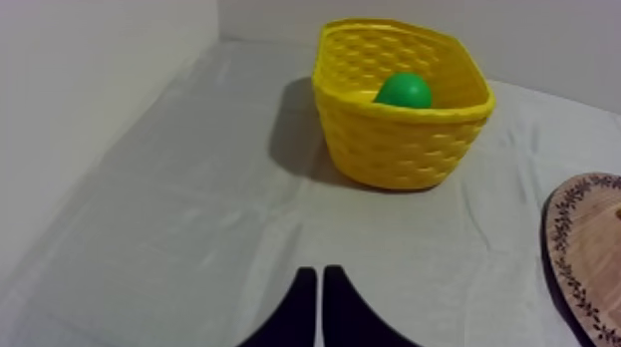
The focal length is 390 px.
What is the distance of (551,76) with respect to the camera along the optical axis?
625 millimetres

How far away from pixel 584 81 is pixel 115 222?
82.3 cm

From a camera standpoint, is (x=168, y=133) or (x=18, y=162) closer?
(x=18, y=162)

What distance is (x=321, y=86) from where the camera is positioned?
352 millimetres

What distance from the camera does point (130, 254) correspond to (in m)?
0.351

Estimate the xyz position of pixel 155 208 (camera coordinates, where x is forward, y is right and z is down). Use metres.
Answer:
(0.398, -0.169, 0.038)

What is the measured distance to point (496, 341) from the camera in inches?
11.02

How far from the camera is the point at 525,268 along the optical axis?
1.101ft

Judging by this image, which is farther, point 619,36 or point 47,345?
point 619,36

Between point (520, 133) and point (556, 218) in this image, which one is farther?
point (520, 133)

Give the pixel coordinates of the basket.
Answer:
[399,105]

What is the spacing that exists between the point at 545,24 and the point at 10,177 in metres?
0.842

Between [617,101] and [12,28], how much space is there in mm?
979

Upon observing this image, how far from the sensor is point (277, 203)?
401mm

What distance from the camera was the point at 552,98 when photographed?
608mm

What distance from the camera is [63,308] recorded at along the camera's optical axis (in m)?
0.299

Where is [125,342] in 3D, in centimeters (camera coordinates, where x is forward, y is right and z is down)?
(27.9, -15.9, 14.4)

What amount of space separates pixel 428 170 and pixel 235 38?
546 mm
